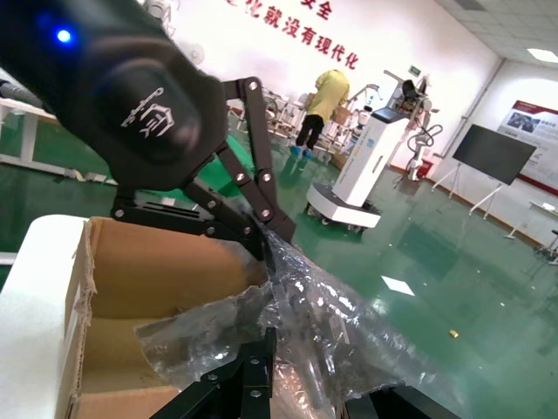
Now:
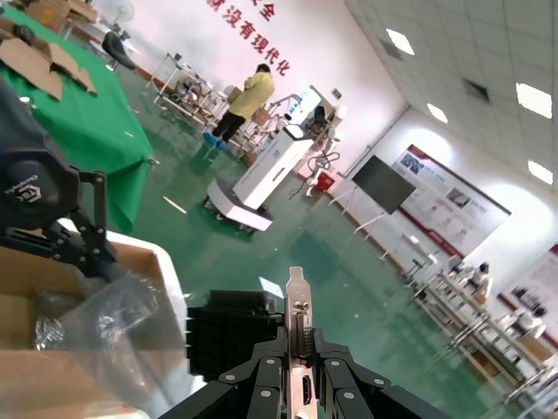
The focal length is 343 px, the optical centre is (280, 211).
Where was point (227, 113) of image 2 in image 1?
[305, 118]
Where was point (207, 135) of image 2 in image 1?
[291, 147]
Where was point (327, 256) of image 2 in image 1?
[446, 244]
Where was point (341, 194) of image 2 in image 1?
[443, 176]
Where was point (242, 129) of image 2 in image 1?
[324, 133]
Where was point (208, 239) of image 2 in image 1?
[318, 246]
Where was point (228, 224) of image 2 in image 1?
[335, 228]
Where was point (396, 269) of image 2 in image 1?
[532, 245]
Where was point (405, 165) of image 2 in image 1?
[515, 126]
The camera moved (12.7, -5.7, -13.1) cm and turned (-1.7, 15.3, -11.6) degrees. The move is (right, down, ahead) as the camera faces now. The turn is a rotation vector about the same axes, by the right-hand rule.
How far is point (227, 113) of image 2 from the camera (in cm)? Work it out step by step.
In image 1: (305, 118)
Lens distortion: small
With the camera's turn undone = (305, 118) rotated by (1.7, -15.3, 11.6) degrees = (233, 104)
Shift in y = 104 - 113 = -9 px, too small to triangulate
Estimated depth ≈ 504.2 cm
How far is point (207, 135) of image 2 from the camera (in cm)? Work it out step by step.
In image 1: (291, 147)
Lens distortion: small
With the camera's turn undone = (291, 147) rotated by (1.7, -15.3, 11.6) degrees = (213, 129)
Shift in x = 213 - 207 = 6 px, too small to triangulate
Estimated depth ≈ 517.5 cm
